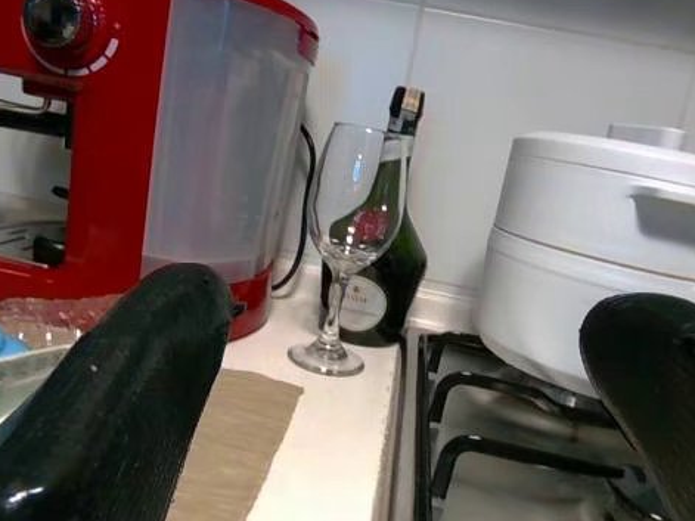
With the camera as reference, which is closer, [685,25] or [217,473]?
[217,473]

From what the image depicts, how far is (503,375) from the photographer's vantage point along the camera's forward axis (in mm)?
501

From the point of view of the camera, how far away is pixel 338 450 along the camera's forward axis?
0.361m

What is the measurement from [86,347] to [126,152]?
399 millimetres

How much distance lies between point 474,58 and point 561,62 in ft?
0.290

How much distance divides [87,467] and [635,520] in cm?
32.5

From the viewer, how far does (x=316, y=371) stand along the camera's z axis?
46.8cm

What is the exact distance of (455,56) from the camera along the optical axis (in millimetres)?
608

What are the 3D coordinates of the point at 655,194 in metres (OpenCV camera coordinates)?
(0.187, -0.040, 0.354)

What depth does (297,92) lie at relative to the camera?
506 millimetres

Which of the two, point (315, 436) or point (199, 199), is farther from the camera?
point (199, 199)

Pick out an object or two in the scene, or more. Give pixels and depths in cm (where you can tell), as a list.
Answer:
- beige mat (226, 478): 30.8 cm
- wine glass (347, 239)
- red coffee machine (115, 130): 43.5 cm
- dark bottle (390, 254)

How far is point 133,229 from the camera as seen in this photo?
44.5 centimetres

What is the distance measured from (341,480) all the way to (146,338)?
281mm

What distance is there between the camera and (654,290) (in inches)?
14.68

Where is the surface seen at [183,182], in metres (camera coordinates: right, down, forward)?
(-0.121, -0.058, 0.441)

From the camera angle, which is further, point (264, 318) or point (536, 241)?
point (264, 318)

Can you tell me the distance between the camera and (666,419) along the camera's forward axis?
0.261ft
